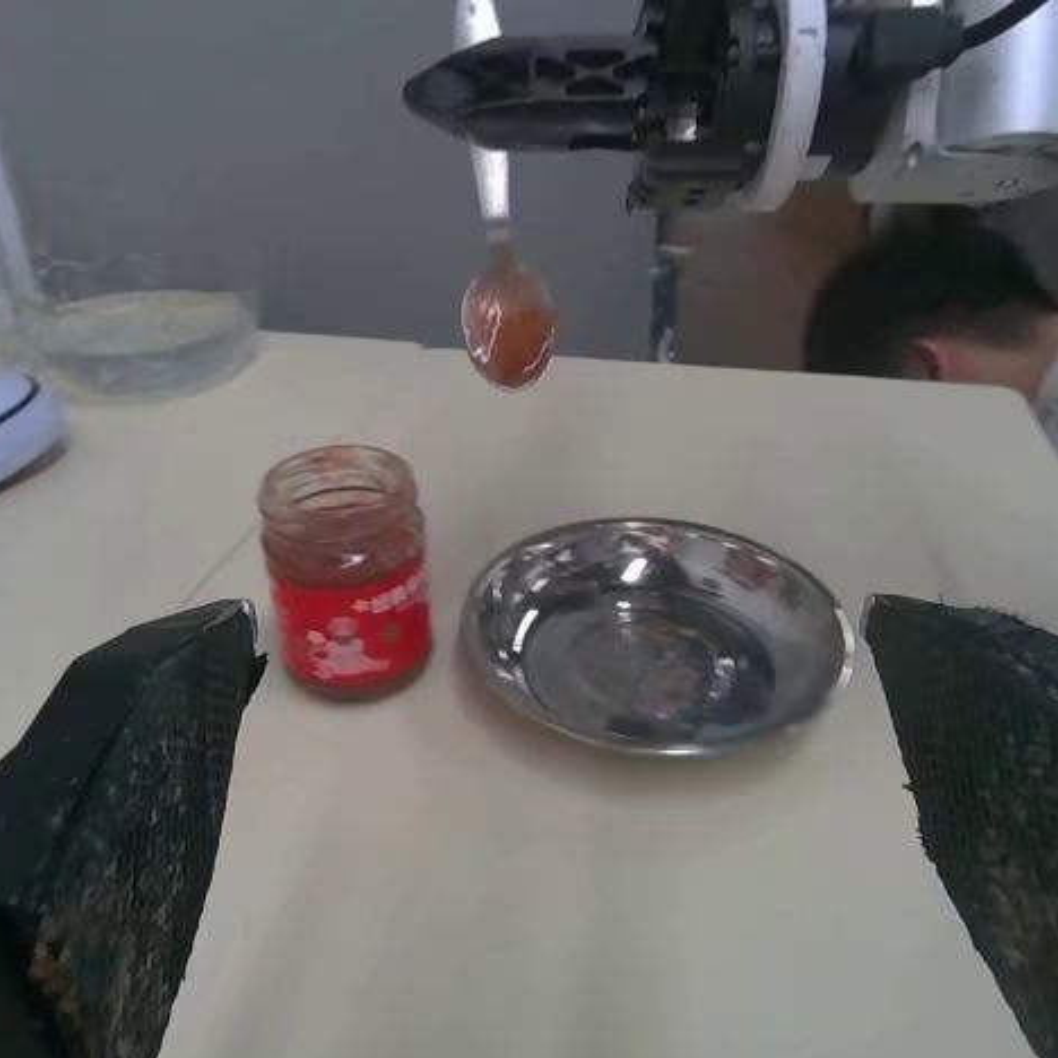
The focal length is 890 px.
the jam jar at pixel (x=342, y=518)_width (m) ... 0.053
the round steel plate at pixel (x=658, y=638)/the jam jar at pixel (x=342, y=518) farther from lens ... round steel plate
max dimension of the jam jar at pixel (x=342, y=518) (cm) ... 9.1
